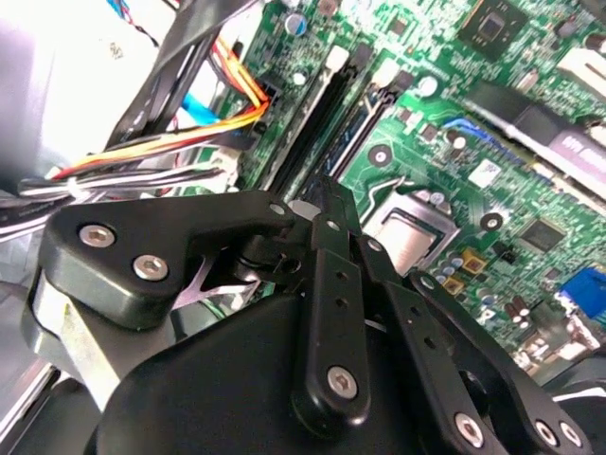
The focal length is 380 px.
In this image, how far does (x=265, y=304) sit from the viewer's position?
0.085 metres

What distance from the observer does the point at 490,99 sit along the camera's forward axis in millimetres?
130

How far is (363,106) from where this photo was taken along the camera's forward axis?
174mm

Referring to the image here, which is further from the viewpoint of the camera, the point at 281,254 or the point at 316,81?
the point at 316,81

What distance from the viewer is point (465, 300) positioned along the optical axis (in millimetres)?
235

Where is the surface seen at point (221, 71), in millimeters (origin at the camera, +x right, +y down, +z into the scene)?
(-29, -55, 134)

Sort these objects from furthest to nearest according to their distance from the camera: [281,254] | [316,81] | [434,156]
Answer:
[434,156] → [316,81] → [281,254]

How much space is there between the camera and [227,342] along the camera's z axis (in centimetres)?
7.0

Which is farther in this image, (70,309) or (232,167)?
(232,167)

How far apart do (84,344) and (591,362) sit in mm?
219

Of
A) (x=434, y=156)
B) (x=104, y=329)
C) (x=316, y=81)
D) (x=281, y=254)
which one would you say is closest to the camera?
(x=104, y=329)

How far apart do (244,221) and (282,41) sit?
98 mm

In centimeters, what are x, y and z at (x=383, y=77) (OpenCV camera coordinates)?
(3.4, -6.1, 15.6)

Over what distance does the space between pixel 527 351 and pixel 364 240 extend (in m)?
0.189

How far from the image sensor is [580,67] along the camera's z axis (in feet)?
0.504

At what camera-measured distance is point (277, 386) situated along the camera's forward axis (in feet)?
0.220

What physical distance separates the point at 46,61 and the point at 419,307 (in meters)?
0.213

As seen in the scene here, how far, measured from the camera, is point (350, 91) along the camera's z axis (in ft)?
0.568

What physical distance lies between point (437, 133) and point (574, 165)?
74 millimetres

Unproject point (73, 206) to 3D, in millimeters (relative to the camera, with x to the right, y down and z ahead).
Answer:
(-48, -4, 78)

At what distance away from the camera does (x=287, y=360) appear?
7.3 centimetres

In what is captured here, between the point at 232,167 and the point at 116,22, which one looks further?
the point at 232,167

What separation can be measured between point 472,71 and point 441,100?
17 millimetres
